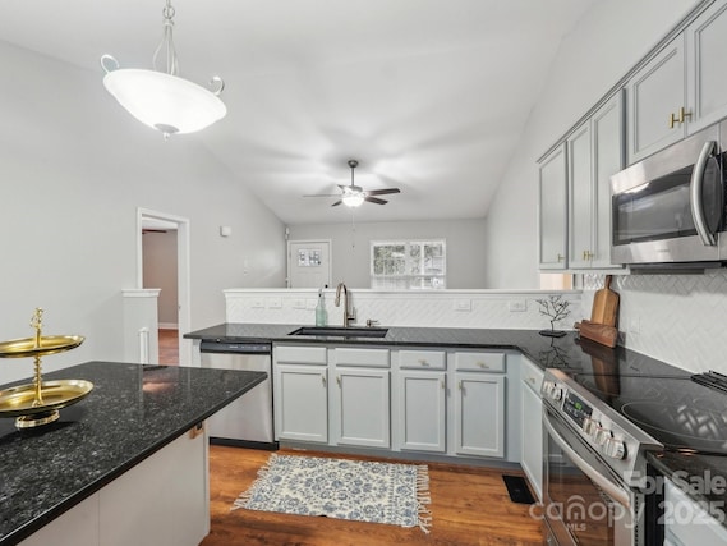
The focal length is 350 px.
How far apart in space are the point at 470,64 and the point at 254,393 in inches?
127

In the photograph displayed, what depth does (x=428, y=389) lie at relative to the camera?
2.44 m

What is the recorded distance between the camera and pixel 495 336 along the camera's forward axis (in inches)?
101

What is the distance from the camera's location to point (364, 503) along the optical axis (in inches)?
81.2

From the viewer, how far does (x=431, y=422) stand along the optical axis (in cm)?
245

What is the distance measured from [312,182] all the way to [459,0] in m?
3.25

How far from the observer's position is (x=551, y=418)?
1.59m

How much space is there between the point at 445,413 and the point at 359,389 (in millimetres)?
615

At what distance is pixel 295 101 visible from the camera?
3.38 metres

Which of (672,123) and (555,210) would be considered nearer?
(672,123)

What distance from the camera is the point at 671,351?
178cm

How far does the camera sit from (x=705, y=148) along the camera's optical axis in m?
1.08

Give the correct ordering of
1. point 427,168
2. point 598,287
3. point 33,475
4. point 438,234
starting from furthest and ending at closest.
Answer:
point 438,234
point 427,168
point 598,287
point 33,475

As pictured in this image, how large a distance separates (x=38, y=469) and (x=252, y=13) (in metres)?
2.50

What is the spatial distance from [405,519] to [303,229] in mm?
5838

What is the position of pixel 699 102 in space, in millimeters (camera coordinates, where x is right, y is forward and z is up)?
(1094, 1190, 556)

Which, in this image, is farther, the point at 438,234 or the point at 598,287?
the point at 438,234

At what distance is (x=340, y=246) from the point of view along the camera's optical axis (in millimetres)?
7109

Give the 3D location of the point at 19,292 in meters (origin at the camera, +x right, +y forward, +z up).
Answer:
(-2.37, 2.25, -0.13)

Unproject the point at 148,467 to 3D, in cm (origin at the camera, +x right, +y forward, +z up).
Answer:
(-80, 124, -72)

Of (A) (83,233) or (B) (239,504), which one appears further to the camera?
(A) (83,233)

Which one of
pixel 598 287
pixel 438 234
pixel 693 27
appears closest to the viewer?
pixel 693 27

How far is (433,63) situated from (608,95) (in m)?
1.60
